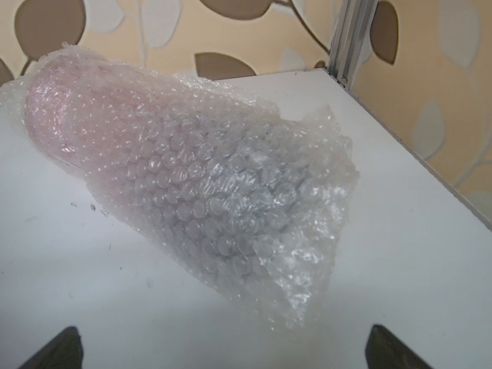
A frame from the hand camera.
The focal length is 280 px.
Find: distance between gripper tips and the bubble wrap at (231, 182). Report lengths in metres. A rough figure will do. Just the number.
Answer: 0.08
